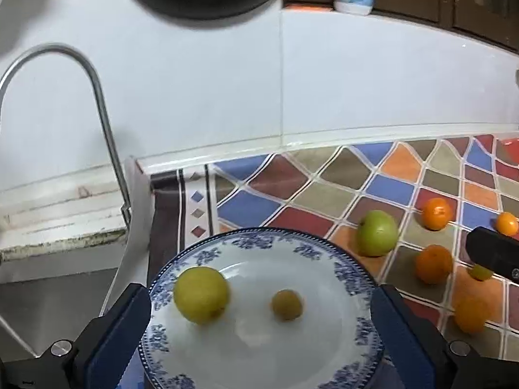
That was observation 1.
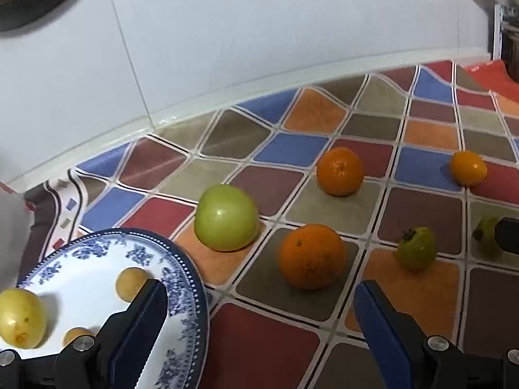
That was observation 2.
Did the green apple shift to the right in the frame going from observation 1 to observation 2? no
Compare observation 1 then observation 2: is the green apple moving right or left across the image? left
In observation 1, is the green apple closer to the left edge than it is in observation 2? no
